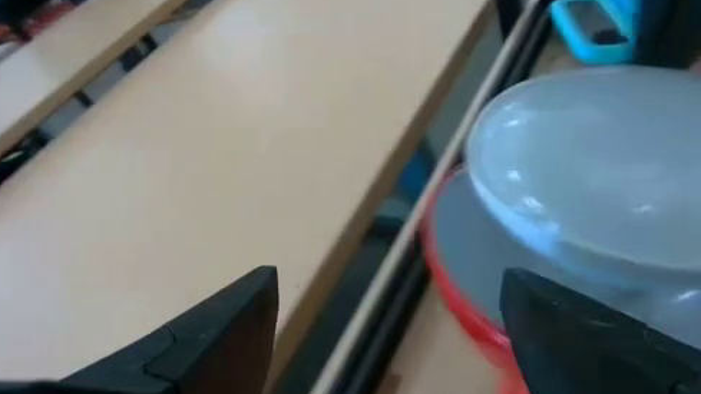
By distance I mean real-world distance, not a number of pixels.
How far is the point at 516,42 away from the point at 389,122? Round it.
Estimated: 0.15 metres.
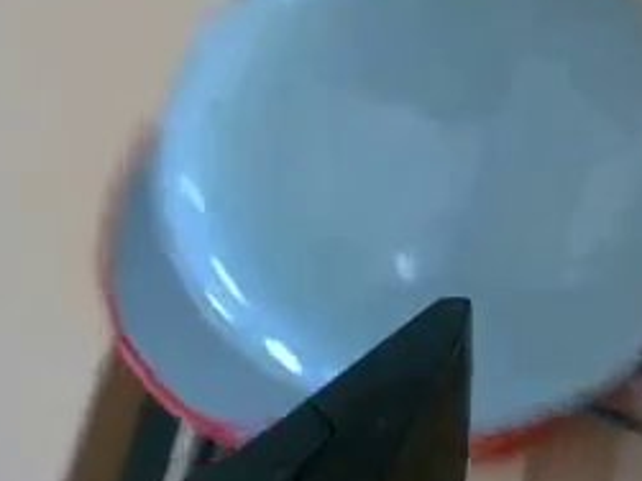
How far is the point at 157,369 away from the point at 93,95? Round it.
Estimated: 0.30 metres.
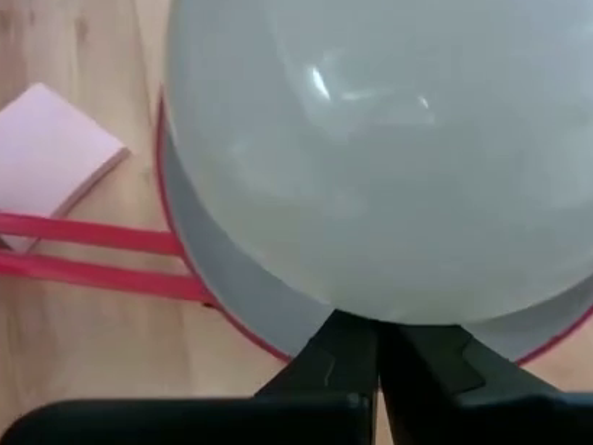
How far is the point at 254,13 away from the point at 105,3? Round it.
Estimated: 0.29 metres.
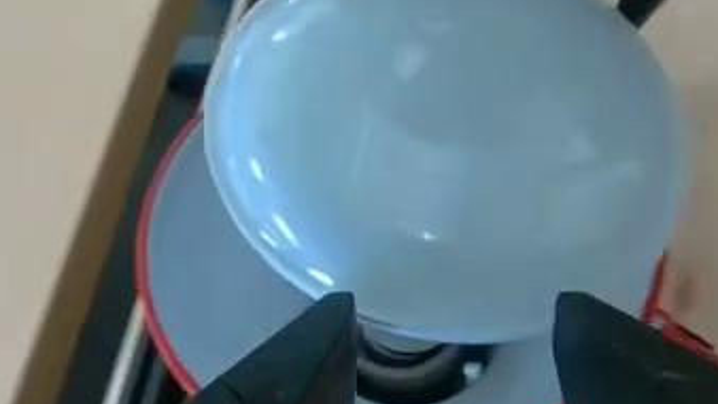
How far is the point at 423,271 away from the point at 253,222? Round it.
Estimated: 0.03 metres.
